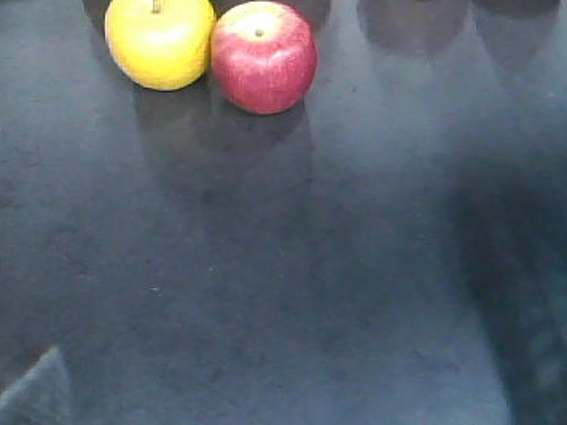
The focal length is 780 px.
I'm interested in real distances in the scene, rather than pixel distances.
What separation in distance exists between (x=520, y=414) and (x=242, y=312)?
0.18 m

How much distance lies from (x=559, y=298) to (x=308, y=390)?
0.17 m

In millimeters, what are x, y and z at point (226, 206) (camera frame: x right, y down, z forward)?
(-40, -5, 545)

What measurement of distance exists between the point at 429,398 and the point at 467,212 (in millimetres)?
137

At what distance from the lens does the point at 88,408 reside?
1.538 ft

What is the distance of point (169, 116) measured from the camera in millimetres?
591

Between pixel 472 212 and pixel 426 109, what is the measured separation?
0.10 meters

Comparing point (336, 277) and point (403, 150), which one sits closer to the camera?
point (336, 277)

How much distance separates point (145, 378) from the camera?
1.568ft

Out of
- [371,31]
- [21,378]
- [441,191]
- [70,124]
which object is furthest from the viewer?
[371,31]

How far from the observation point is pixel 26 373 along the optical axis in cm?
10.7

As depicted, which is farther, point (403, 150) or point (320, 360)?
point (403, 150)

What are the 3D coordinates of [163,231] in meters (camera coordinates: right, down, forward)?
(-0.081, 0.013, 0.535)

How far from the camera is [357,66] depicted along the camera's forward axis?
617 millimetres

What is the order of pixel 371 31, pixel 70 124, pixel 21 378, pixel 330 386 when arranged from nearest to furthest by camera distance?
pixel 21 378
pixel 330 386
pixel 70 124
pixel 371 31

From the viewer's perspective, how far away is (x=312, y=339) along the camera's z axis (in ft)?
1.60

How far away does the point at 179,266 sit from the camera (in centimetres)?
51.9

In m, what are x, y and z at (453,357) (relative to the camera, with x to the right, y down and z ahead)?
(0.103, 0.088, 0.482)

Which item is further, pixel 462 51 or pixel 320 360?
pixel 462 51

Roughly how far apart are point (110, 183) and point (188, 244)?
0.08m

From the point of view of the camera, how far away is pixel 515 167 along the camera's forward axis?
559 millimetres

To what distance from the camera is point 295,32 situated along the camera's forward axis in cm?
54.8

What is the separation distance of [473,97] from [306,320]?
0.742 feet
